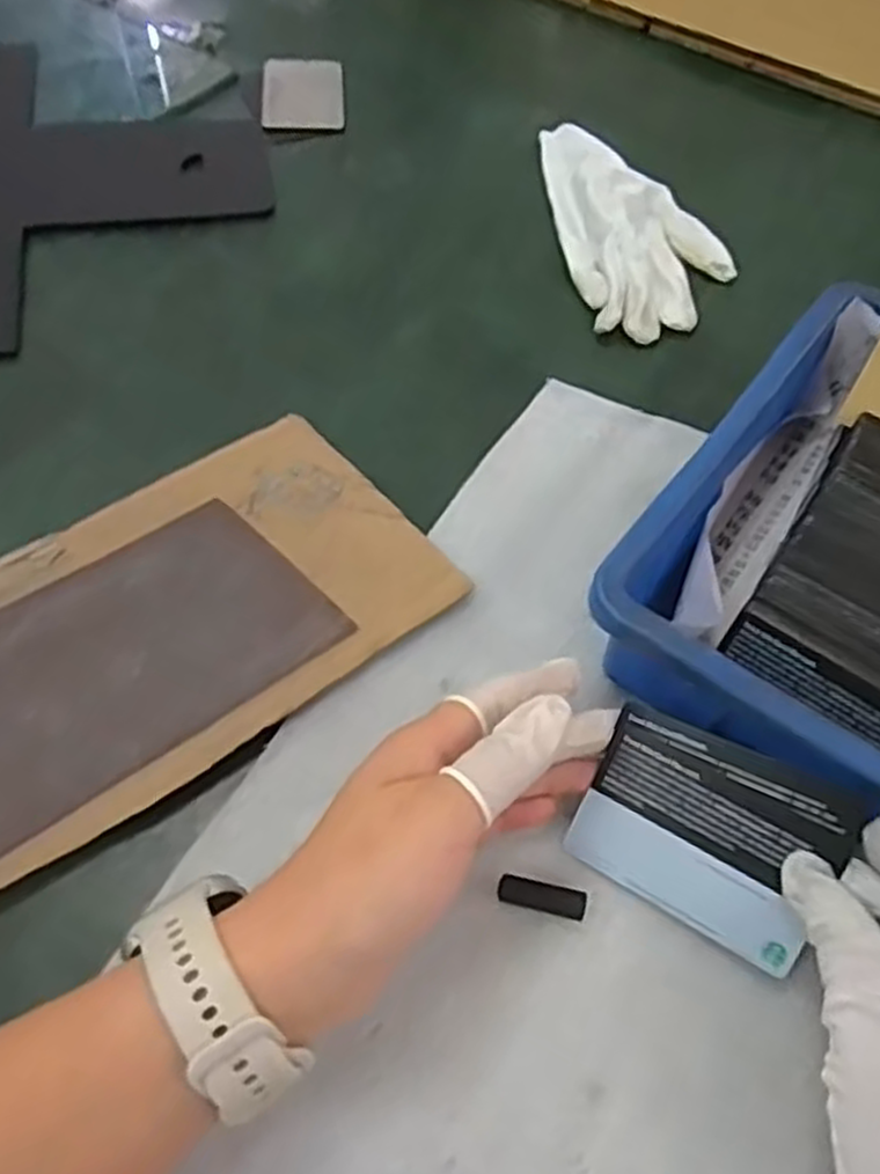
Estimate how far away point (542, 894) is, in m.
0.311
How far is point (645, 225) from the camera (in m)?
0.533
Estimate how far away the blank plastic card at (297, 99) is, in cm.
60.7
